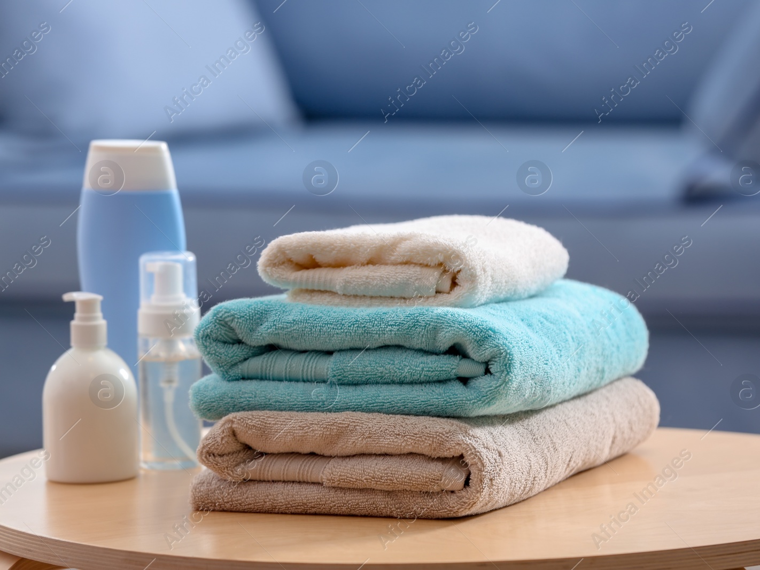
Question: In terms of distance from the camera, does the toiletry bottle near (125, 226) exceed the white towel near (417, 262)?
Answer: yes

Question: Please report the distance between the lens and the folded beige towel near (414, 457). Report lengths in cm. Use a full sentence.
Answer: Along the camera's viewing axis, the folded beige towel near (414, 457) is 102.0 centimeters out.

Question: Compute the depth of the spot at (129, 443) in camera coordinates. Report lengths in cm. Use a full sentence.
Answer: From the lens, the spot at (129, 443) is about 115.8 centimeters away.

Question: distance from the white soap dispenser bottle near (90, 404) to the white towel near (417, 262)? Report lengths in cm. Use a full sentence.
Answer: A string stretched from the white soap dispenser bottle near (90, 404) to the white towel near (417, 262) would measure 28.2 centimeters.

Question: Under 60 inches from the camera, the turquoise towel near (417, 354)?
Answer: yes

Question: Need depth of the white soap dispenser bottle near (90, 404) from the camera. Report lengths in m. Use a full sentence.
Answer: Looking through the camera, the white soap dispenser bottle near (90, 404) is about 1.129 meters away.

